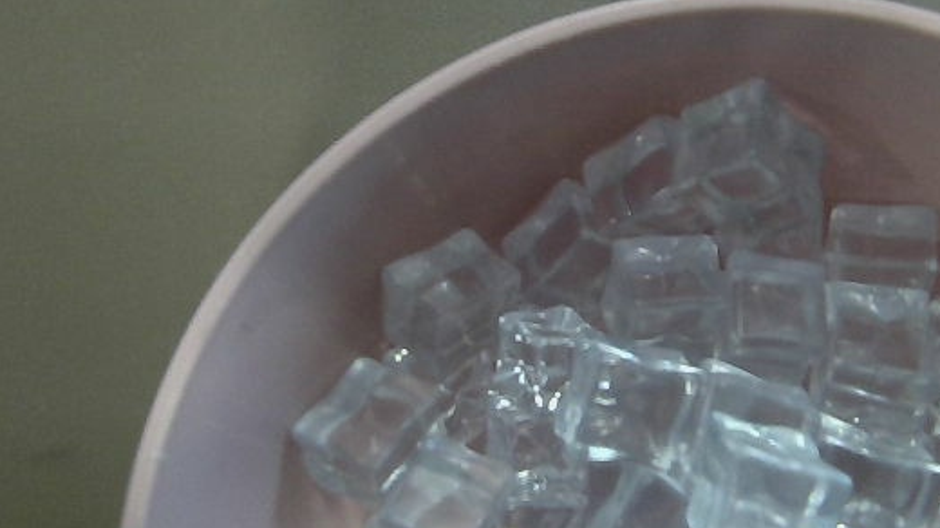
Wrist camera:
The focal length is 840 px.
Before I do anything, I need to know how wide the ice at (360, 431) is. 2.9 cm
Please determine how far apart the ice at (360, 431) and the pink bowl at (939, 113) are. 13.0 cm
